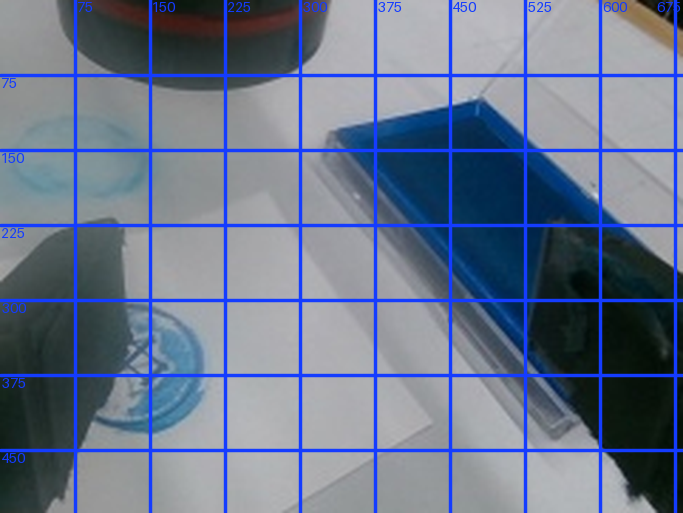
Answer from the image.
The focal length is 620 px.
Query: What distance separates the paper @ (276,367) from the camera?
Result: 18.6 centimetres
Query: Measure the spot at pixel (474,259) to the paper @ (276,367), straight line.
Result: 8.1 centimetres
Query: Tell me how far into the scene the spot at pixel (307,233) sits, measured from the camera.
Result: 22.6 centimetres
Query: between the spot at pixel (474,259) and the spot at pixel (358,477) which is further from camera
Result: the spot at pixel (474,259)
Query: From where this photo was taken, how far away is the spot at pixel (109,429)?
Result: 15.8 centimetres
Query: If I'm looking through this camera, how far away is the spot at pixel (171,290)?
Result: 19.3 centimetres
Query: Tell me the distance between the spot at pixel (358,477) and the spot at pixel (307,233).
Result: 9.0 centimetres
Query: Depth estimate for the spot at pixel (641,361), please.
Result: 7.7 centimetres
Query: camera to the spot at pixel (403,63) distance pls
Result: 32.4 centimetres
